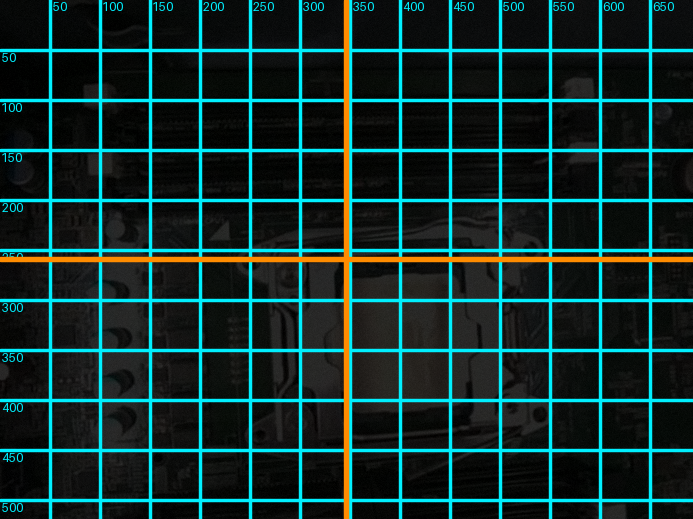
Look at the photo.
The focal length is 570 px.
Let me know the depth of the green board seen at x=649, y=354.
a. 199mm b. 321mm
a.
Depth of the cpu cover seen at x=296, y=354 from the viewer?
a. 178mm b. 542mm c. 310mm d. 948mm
a.
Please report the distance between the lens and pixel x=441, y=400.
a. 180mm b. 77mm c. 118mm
a.
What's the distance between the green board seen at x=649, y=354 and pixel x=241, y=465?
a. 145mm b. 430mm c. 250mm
a.
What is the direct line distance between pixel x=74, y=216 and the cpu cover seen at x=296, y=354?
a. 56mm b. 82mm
b.
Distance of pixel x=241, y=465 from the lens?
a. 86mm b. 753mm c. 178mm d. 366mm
c.
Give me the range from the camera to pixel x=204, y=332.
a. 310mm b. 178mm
b.
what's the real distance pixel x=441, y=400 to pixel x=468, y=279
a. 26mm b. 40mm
b.
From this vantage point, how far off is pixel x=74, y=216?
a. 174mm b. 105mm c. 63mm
a.
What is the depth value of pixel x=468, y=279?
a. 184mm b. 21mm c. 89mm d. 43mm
a.
